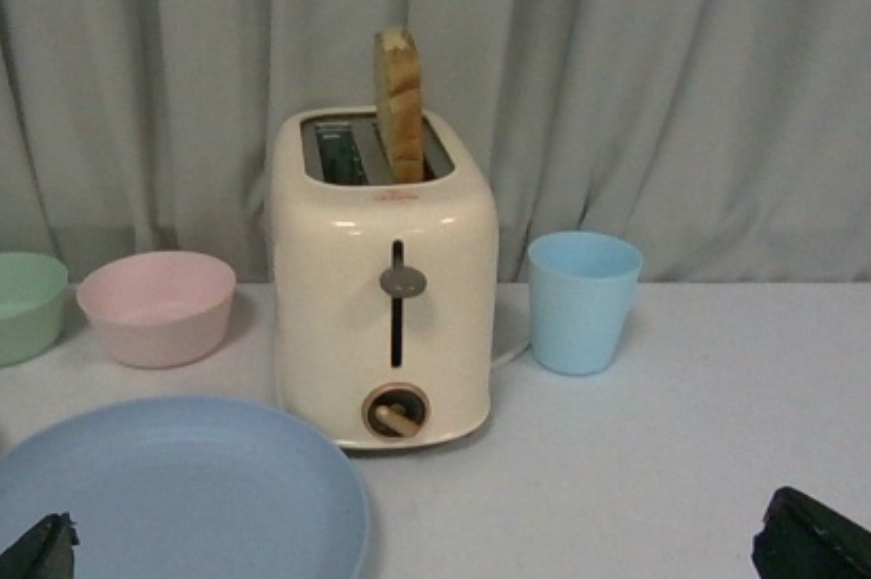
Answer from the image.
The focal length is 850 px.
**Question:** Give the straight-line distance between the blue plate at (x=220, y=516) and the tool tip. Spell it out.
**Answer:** thirty-nine centimetres

